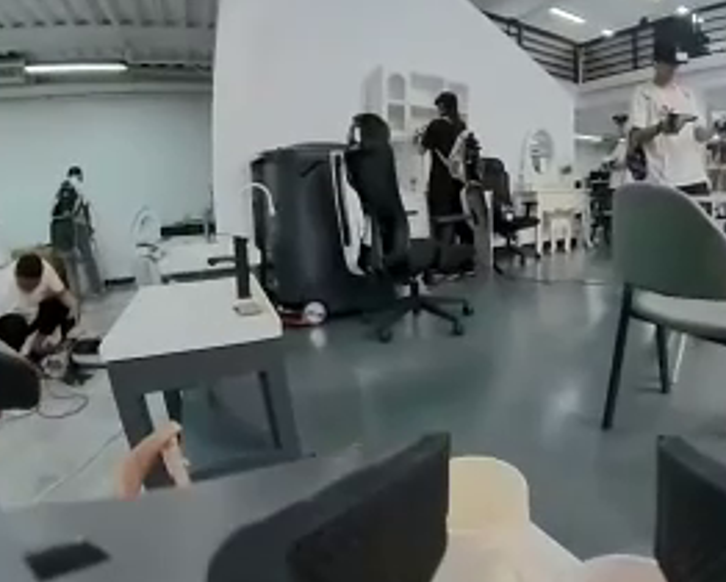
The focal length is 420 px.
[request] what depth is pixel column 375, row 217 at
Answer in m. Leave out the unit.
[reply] 2.208
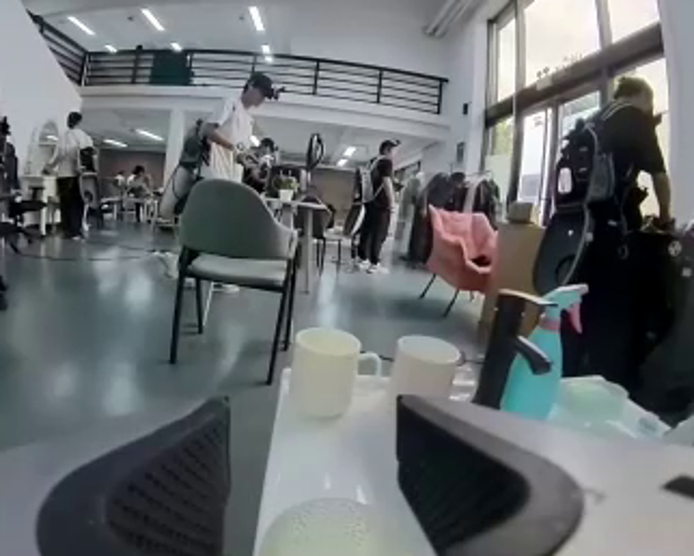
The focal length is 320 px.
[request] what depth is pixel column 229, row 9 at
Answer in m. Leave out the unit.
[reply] 5.000
